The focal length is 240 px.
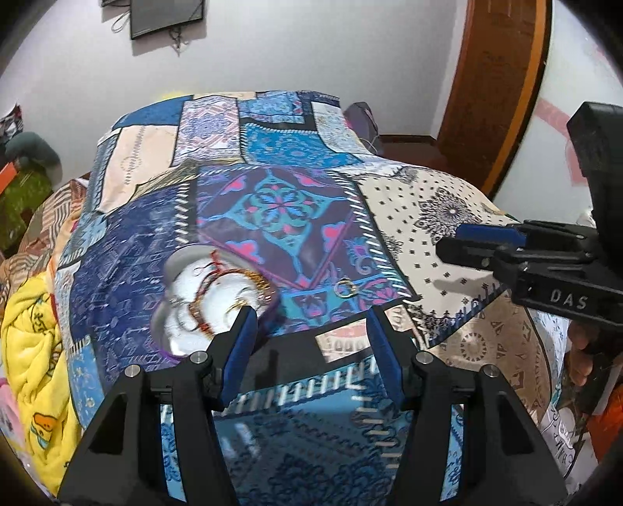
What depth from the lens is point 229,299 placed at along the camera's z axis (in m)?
0.17

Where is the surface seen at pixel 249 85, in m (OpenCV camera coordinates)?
(-0.370, -0.961, 1.111)

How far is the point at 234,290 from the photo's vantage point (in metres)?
0.18

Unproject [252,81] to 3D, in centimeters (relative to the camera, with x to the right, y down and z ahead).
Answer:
(-34.9, -97.8, 110.4)

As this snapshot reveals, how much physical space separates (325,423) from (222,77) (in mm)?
1494

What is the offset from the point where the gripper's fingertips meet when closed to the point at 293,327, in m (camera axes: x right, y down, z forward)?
(-0.015, 0.028, 0.058)

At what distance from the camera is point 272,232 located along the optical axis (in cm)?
24.2

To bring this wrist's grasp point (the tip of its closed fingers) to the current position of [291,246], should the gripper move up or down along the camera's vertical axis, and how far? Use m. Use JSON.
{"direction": "up", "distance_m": 0.039}

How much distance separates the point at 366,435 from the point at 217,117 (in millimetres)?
707

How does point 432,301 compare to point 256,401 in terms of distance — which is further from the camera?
point 432,301

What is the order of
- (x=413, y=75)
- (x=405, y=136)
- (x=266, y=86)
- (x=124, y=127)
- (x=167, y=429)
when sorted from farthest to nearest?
(x=405, y=136), (x=413, y=75), (x=266, y=86), (x=124, y=127), (x=167, y=429)

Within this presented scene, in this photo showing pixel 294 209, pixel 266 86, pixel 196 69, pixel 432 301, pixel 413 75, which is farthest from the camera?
pixel 413 75

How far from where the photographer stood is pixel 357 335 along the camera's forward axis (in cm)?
18.5

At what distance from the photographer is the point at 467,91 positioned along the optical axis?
1.29m

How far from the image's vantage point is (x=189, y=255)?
18.1 centimetres

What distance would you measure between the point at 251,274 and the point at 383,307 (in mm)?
119

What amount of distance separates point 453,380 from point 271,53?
152.0 centimetres

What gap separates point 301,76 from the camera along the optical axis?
3.862 ft

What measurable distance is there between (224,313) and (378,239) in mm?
184

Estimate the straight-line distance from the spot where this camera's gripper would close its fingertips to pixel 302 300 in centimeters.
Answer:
7.8

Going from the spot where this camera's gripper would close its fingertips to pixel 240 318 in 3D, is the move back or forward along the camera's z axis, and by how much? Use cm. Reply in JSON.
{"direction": "back", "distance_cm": 2.8}

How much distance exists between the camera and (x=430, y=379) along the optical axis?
6.2 cm

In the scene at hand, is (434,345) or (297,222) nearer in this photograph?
(434,345)

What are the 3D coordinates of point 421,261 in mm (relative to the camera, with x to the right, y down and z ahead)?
(123, 12, 252)

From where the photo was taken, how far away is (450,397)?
53 mm

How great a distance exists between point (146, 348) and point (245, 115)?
0.62 meters

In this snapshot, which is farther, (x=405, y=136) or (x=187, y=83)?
(x=405, y=136)
